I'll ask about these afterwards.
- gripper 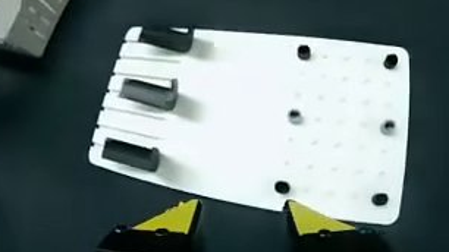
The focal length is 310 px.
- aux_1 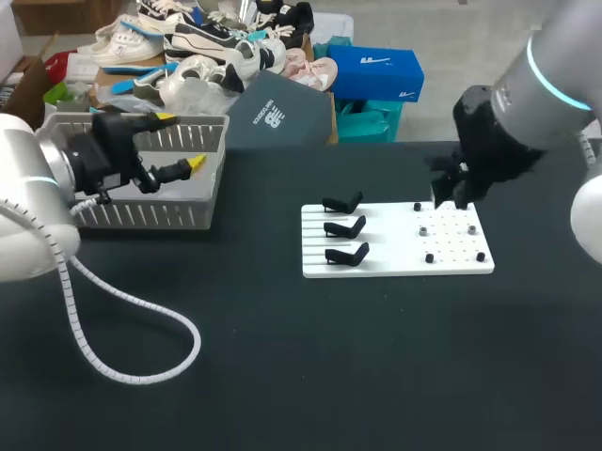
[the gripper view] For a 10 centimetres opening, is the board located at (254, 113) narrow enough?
No
